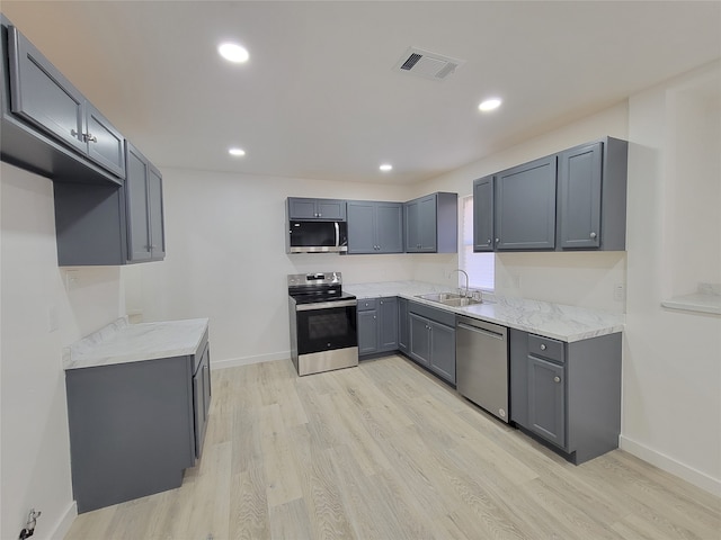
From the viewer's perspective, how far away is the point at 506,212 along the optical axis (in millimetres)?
2879

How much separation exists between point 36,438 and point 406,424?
2378 mm

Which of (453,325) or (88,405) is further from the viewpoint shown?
(453,325)

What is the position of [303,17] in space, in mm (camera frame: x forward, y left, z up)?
(1399, 269, 1197)

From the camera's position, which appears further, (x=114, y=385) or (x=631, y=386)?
(x=631, y=386)

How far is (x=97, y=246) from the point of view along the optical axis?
1815 mm

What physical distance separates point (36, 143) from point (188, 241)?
2.78 m

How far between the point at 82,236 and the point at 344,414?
242cm

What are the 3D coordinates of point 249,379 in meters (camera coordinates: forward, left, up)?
(3.63, 1.36, -1.35)

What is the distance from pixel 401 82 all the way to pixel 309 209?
2375 mm

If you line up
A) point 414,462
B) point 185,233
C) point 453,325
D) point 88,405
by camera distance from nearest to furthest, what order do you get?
point 88,405 < point 414,462 < point 453,325 < point 185,233

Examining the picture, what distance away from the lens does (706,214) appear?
83.5 inches

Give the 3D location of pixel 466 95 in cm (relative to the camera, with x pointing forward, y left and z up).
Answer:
(212, -76, 126)

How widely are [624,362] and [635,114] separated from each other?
1855 mm

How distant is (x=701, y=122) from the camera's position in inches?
83.7

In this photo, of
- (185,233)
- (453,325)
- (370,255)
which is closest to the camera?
(453,325)

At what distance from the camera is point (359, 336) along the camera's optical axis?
13.1ft

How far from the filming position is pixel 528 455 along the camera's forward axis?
220cm

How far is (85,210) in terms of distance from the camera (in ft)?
5.93

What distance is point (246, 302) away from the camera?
4121 mm

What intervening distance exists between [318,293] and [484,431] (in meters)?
2.61

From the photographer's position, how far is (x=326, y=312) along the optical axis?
3.75 metres
